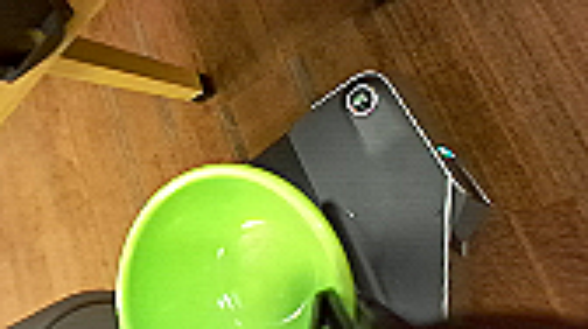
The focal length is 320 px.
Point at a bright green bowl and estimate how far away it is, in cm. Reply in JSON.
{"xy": [232, 253], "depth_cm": 17.0}
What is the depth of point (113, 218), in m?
1.510
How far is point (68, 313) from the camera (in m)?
0.296
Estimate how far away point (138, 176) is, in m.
1.393
